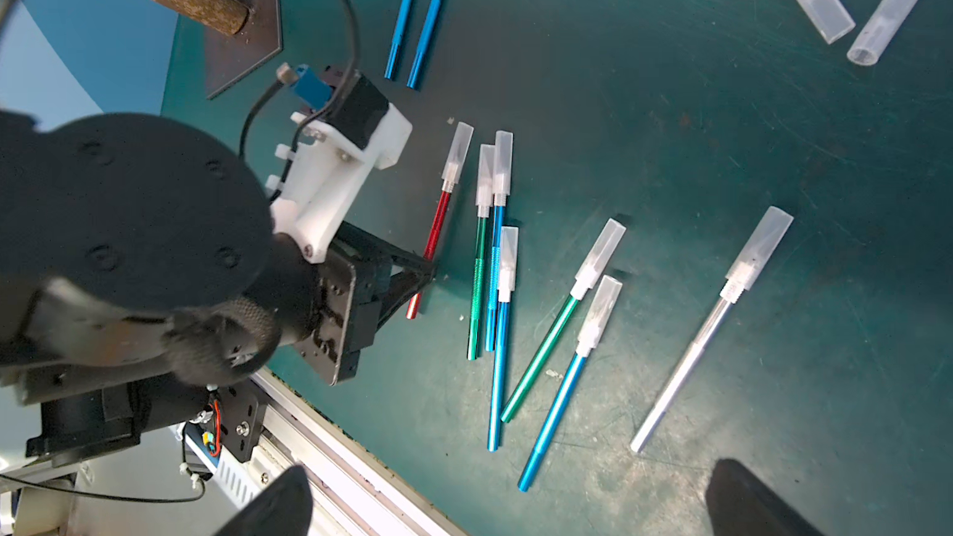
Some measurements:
Which of the translucent cap at (461, 139) or the whitish protective cap at (593, 266) sits with a smaller gap to the image's upper border?
the translucent cap
When handing tools across in bottom-to-top image order, which of the translucent cap at (461, 139) or the whitish protective cap at (593, 266) passes over last?
the translucent cap
